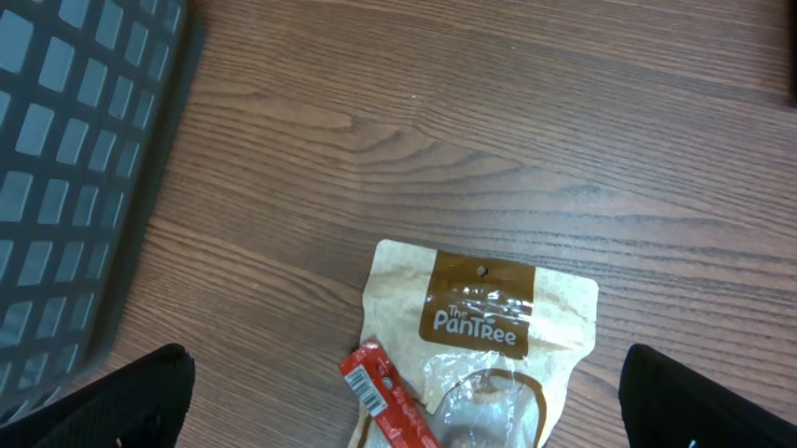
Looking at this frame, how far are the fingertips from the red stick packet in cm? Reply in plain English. 19.6 cm, roughly.
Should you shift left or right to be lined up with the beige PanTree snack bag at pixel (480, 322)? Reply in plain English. The answer is right.
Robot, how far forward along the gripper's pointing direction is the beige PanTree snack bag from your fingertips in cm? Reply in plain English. The beige PanTree snack bag: 14.7 cm.
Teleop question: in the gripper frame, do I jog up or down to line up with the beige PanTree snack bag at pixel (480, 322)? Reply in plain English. Go down.
